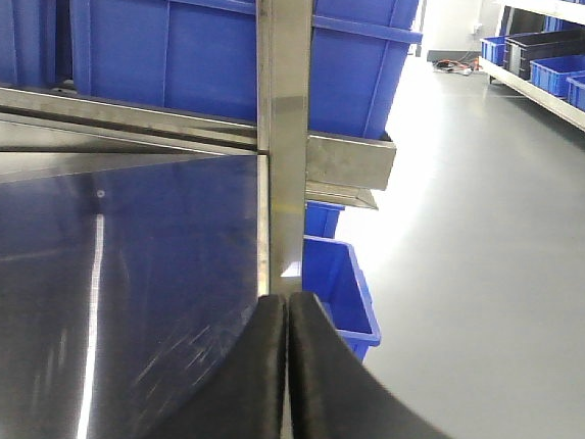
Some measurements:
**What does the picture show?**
It shows blue containers and metal frames on a grey floor, with a dark, shiny surface on the left.

**The smaller blue crate located at (343, 281) is how far from the camera? Roughly is fine.**
4 ft or so.

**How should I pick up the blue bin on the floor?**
Grip it firmly by its rim.

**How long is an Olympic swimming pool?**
An Olympic swimming pool is 50 metres long.

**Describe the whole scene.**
Blue containers sit on and around metal framework in what looks like an industrial space with a smooth grey floor. A vertical metal post stands near the middle, with a dark, shiny surface to its left. A dark gripper part pokes up from the bottom edge.

**Which is the closer of the two, the point at (570, 273) or the point at (435, 189)?**
the point at (570, 273)

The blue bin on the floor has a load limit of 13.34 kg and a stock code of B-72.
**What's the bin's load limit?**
The bin's load limit is 13.34 kg.

